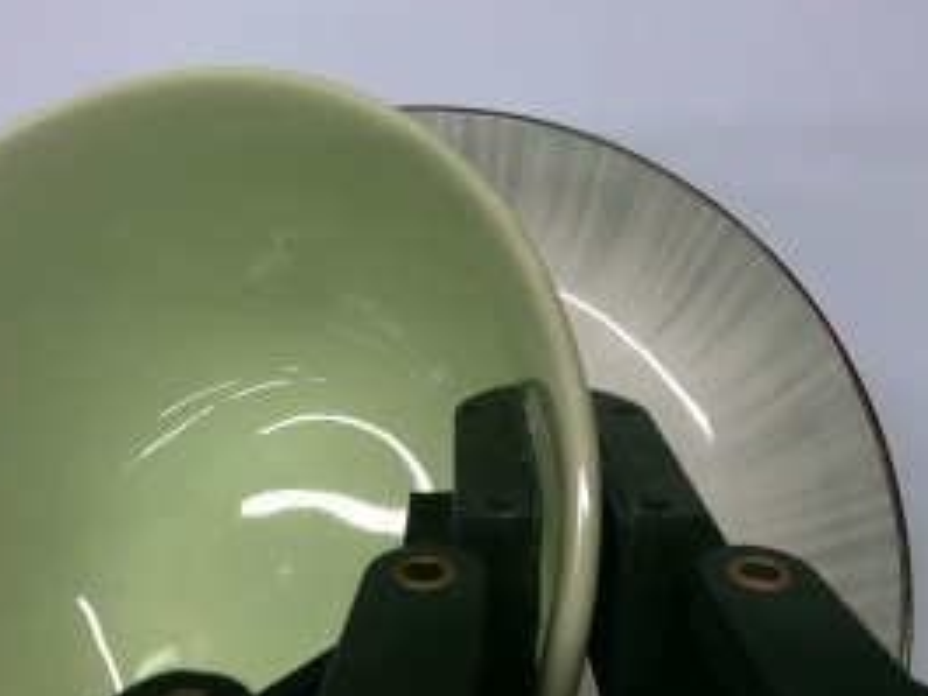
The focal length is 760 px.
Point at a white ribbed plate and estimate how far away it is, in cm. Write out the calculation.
Position in the image: (709, 344)
Edge pixels: (498, 112), (909, 575)
Size in pixels = sqrt((909 - 498)^2 + (575 - 112)^2) = 619 px
True size ≈ 11.4 cm
Distance = focal length * true size / size in pixels = 760 * 11.4 / 619 = 14.0 cm
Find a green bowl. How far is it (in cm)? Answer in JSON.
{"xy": [99, 396], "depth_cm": 13.0}
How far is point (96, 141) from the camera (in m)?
0.10
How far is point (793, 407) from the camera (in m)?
0.13
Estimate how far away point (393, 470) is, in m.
0.14
